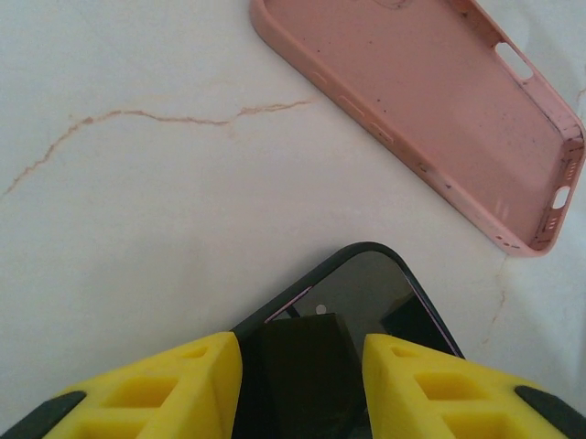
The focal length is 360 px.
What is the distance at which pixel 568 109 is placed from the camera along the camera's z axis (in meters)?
0.160

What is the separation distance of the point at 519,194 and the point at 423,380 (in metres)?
0.117

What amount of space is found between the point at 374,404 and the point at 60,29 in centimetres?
12.8

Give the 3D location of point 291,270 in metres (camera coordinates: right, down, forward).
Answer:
(-0.001, 0.016, 0.113)

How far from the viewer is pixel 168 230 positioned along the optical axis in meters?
0.102

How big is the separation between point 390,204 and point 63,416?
0.109m

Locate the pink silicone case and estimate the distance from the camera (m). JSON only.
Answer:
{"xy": [439, 119], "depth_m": 0.141}

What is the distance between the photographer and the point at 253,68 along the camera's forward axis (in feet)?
0.388

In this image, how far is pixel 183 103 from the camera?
108 mm

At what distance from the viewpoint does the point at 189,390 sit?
6.4 centimetres

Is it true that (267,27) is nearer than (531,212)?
Yes

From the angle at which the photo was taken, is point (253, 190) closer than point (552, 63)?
Yes

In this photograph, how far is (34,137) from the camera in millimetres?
93

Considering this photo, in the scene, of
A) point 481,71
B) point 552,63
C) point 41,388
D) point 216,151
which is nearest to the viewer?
point 41,388

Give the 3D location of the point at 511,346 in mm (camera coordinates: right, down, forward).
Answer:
(86, 50, 141)

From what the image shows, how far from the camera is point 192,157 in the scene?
107 mm

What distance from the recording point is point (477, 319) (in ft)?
0.448

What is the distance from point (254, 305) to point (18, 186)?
0.228 feet
